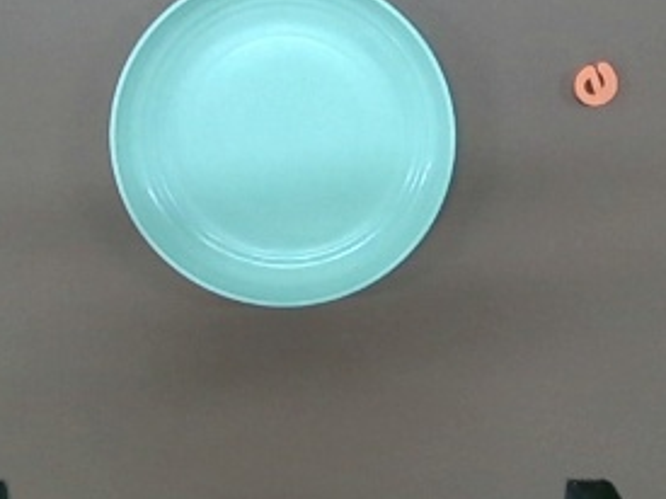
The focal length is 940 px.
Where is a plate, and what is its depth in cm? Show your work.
Position in the image: (284, 110)
Edge pixels: (110, 138), (454, 138)
Size in pixels = 454 - 110 = 344 px
Physical size ≈ 19.8 cm
Distance from the camera = focal length · physical size / size in pixels = 940 · 19.8 / 344 = 54.1 cm
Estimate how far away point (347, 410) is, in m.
0.59
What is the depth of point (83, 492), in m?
0.60
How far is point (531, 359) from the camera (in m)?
0.59
